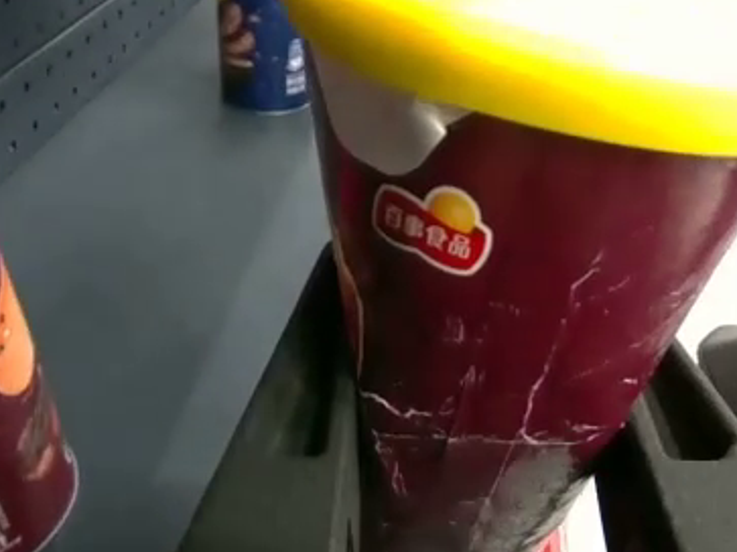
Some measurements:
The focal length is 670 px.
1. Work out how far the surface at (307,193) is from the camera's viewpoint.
405mm
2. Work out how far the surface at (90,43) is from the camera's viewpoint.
474mm
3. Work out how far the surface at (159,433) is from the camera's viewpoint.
270mm
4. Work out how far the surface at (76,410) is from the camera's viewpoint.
276mm
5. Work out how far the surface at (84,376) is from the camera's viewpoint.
290mm
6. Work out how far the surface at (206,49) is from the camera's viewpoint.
554mm
